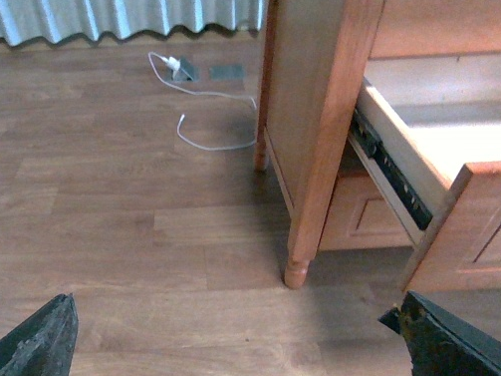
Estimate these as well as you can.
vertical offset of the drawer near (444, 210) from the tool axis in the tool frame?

Down by 70 mm.

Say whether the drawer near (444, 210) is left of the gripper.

No.

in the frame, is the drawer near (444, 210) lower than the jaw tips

No.

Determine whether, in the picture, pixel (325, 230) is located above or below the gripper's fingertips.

Above.

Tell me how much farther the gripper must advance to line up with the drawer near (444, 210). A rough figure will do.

195 mm.

